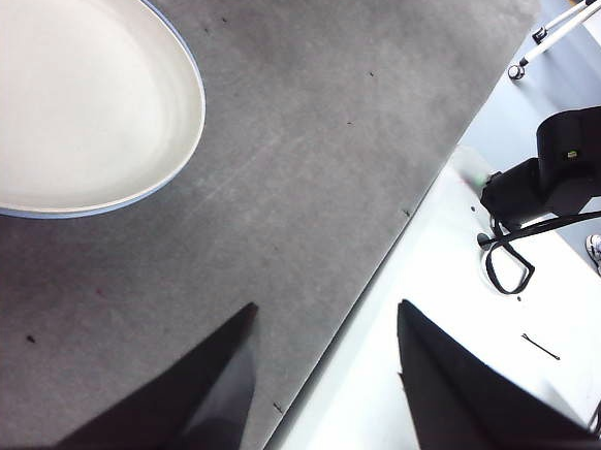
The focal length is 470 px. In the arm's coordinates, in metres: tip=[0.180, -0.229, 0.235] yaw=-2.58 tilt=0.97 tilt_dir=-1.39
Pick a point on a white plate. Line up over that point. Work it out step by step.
White plate: at (100, 96)
Where the gripper would land: (168, 405)
Error right in the image ~ -0.081 m
Error up in the image ~ 0.181 m
Image right, in the arm's axes = (cos(yaw), sin(yaw)) = (cos(-2.58), sin(-2.58)) = (-0.846, -0.533)
Image up, in the arm's axes = (-sin(yaw), cos(yaw)) = (0.533, -0.846)
Move = error right * image right + error up * image up = -0.081 * (-0.846, -0.533) + 0.181 * (0.533, -0.846) = (0.165, -0.110) m
Goal = tip + move = (0.180, -0.229) + (0.165, -0.110) = (0.345, -0.339) m
Distance to move = sqrt(0.165**2 + (-0.110)**2) = 0.198 m
Lined up to begin with (within 0.02 m)? 0.198 >= 0.02, so no
